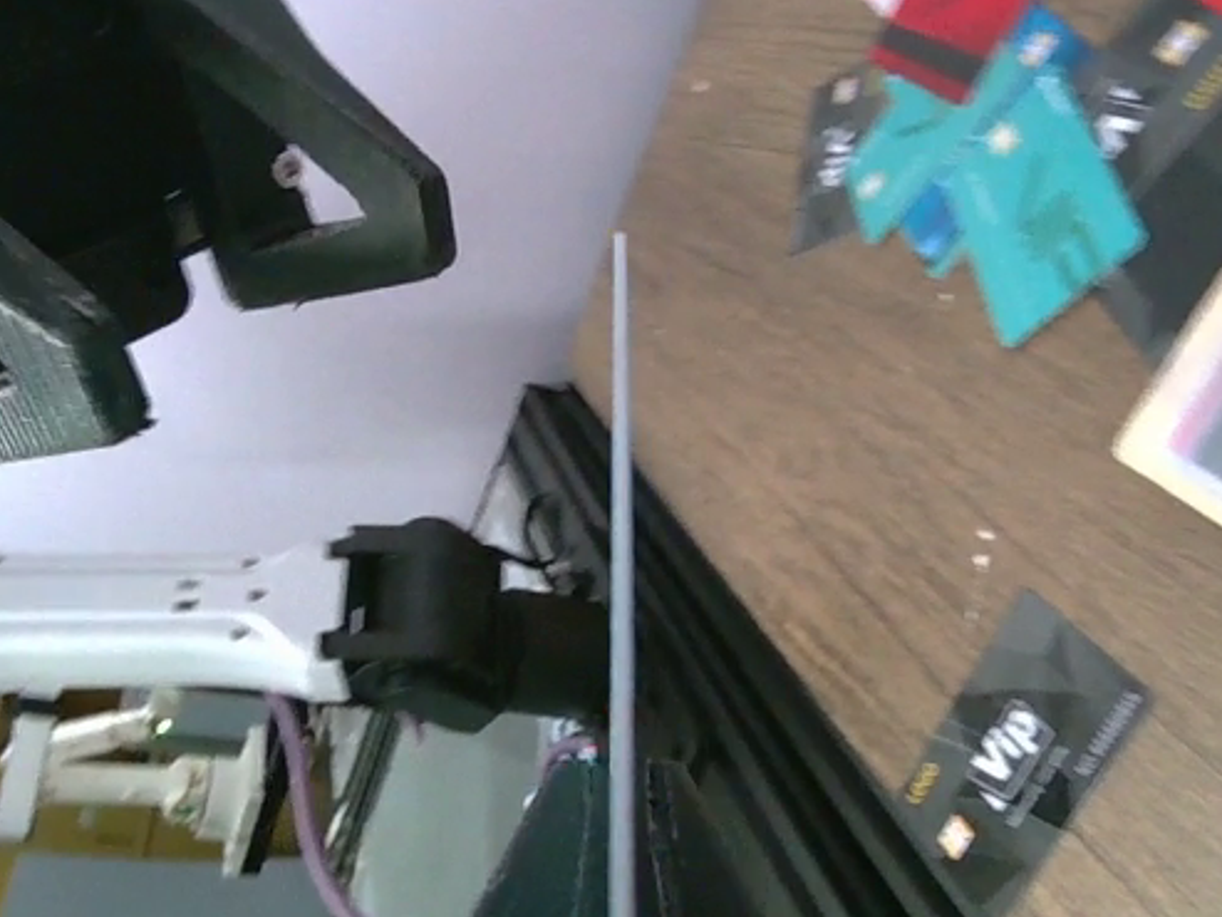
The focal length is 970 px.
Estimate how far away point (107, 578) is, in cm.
41.9
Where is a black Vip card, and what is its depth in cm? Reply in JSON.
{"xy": [1044, 715], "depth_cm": 27.6}
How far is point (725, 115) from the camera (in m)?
0.550
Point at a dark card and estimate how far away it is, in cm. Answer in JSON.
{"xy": [1178, 63], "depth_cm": 28.0}
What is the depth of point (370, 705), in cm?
44.3
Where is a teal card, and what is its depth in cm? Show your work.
Location: (1044, 216)
Edge pixels: (965, 245), (1108, 167)
Size in pixels = sqrt((1108 - 965)^2 + (245 - 167)^2) = 163 px
Actual size: about 5.5 cm
Depth = focal length * actual size / size in pixels = 970 * 5.5 / 163 = 32.7 cm
